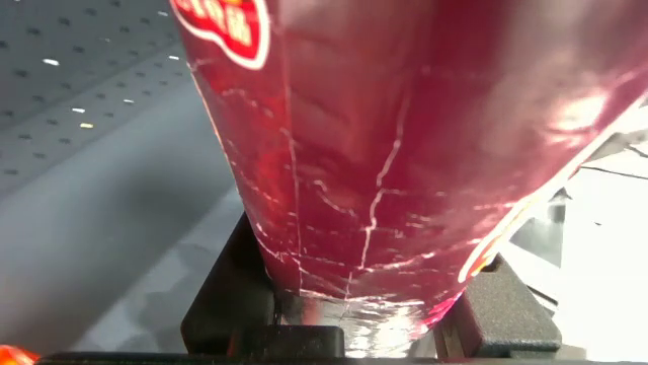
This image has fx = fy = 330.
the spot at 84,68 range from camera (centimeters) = 30.5
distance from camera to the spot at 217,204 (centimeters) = 32.1
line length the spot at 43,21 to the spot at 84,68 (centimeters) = 4.8
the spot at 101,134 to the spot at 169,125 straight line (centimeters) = 6.8
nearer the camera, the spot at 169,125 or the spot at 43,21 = spot at 43,21
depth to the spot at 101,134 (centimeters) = 35.1
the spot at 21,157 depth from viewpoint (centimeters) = 29.2
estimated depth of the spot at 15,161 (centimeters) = 28.9
